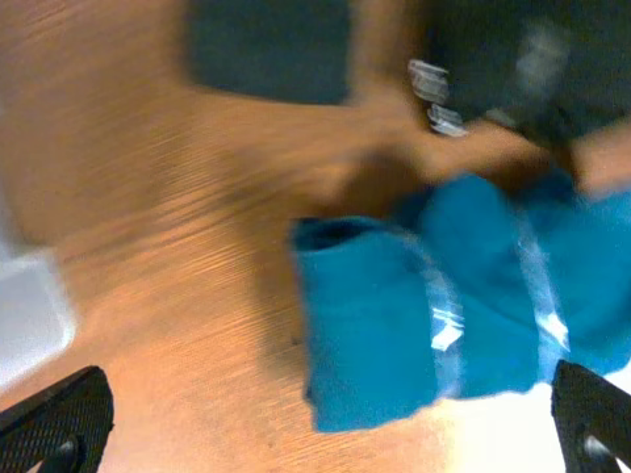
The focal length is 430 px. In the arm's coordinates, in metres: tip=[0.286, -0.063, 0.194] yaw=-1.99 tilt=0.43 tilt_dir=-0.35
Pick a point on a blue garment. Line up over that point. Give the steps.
Blue garment: at (626, 243)
Spot straight below the gripper: (322, 307)
Error right in the picture ~ 0.164 m
Error up in the picture ~ 0.030 m
Picture right, in the arm's axes = (cos(yaw), sin(yaw)) = (cos(-1.99), sin(-1.99)) = (-0.407, -0.913)
Picture up, in the arm's axes = (-sin(yaw), cos(yaw)) = (0.913, -0.407)
Move = error right * picture right + error up * picture up = 0.164 * (-0.407, -0.913) + 0.030 * (0.913, -0.407) = (-0.039, -0.162) m
New position = tip + move = (0.286, -0.063) + (-0.039, -0.162) = (0.247, -0.225) m
Length of the move = sqrt((-0.039)**2 + (-0.162)**2) = 0.167 m
Lined up already (within 0.02 m)? 0.167 >= 0.02, so no
